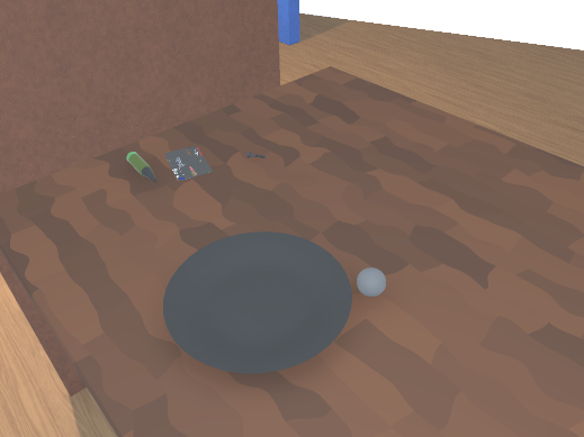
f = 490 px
[request] Is the card at (188, 163) nearer than 0.5 m to the camera or not? Write 1 for yes and 0 for no.
[reply] 0
[request] From where the camera sits, does the ball at (371, 282) lie nearer than the marker at (141, 165)? Write 1 for yes and 0 for no.
[reply] 1
[request] how far the ball at (371, 282) from the marker at (141, 165)
(Unit: metres)
[reply] About 0.398 m
[request] How much farther off is the point at (131, 42) than the point at (177, 161) (metres)?
[reply] About 0.157 m
[request] What depth does the camera see the plate at (257, 302) at (metres)?
[reply] About 0.535 m
